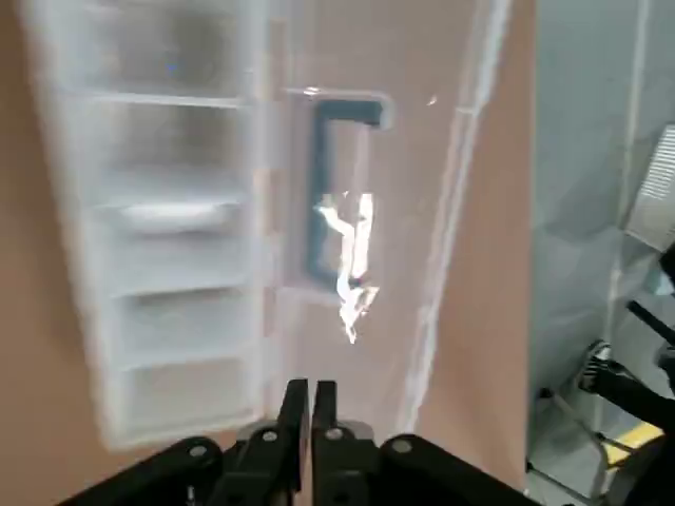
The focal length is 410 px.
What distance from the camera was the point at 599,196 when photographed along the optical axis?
4.959 feet

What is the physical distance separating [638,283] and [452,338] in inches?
69.28

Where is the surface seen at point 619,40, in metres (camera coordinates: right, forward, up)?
(0.886, 1.280, 0.677)

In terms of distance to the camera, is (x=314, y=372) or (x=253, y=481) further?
(x=314, y=372)

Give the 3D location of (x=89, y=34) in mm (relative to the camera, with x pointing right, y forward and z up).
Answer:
(-145, 235, 128)

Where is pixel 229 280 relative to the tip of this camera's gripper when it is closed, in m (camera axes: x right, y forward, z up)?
(-0.062, 0.107, 0.038)

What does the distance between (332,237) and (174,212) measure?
137 mm

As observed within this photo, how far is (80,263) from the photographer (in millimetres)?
332

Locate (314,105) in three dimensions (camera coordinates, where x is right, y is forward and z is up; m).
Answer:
(-0.017, 0.287, 0.105)

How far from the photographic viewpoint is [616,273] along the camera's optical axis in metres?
1.724

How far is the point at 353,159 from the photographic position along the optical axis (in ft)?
1.028

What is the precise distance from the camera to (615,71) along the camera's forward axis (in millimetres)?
1317

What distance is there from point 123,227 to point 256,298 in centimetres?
9.3

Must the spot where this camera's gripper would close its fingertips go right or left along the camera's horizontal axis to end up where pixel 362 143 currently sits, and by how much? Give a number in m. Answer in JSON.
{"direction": "right", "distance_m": 0.026}

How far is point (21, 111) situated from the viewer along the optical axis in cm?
27.9

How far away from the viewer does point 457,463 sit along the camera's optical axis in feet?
0.315

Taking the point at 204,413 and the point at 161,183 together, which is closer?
the point at 161,183

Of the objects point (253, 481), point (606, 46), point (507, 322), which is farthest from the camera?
point (606, 46)

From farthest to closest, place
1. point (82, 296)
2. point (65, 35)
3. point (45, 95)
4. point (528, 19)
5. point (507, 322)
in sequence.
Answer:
point (507, 322), point (528, 19), point (82, 296), point (45, 95), point (65, 35)

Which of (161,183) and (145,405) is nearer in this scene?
(161,183)

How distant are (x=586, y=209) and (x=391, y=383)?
4.510 ft

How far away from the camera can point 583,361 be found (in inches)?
75.62

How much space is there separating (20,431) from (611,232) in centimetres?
186.7

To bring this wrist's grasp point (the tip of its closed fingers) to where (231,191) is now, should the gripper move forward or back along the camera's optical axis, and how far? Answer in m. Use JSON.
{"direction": "forward", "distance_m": 0.089}

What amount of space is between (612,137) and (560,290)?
24.00 inches

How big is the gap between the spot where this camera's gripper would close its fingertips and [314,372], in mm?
307

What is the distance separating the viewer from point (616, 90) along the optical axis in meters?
1.347
